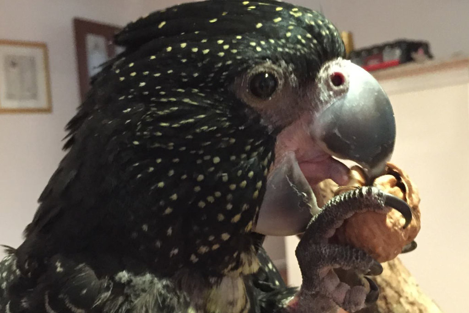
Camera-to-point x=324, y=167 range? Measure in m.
0.271 m
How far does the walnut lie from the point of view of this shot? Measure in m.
0.257 m
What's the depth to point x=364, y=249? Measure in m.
0.259 m
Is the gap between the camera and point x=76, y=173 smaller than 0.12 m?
No
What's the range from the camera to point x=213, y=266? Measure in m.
0.264 m
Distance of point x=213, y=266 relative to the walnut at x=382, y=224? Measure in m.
0.069 m
